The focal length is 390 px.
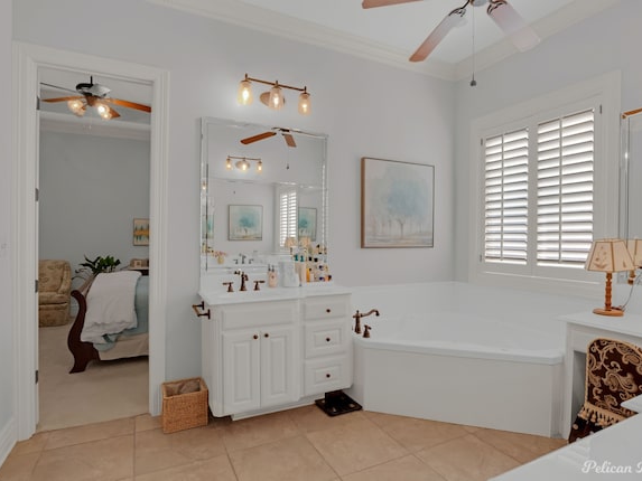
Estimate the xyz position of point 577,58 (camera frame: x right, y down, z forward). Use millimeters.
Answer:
(2089, -1483, 3133)

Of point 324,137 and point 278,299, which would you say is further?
point 324,137

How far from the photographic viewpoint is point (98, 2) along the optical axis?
9.21 ft

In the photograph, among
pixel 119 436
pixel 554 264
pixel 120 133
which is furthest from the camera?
pixel 120 133

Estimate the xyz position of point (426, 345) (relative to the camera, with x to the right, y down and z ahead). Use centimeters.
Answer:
(79, 78, 290)

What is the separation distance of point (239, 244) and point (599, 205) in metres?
2.86

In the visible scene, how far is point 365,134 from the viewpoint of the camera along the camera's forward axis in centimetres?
384

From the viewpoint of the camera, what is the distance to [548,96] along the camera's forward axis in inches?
131

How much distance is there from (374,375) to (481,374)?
78 centimetres

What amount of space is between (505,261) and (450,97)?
74.9 inches

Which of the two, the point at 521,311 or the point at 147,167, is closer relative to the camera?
the point at 521,311

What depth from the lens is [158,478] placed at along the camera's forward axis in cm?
223

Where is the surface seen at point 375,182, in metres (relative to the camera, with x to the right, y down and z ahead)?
(0.54, -0.57, 3.86)

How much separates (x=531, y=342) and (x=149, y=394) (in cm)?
315

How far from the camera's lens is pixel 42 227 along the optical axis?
6.17 meters

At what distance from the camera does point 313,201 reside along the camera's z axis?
360 centimetres

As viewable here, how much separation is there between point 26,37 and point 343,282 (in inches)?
117

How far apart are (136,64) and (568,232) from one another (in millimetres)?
3603

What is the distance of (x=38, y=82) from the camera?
278cm

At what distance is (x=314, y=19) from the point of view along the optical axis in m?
3.38

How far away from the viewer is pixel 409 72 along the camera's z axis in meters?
4.03

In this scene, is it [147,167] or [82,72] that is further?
[147,167]

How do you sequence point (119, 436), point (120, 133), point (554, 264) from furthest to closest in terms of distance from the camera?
1. point (120, 133)
2. point (554, 264)
3. point (119, 436)
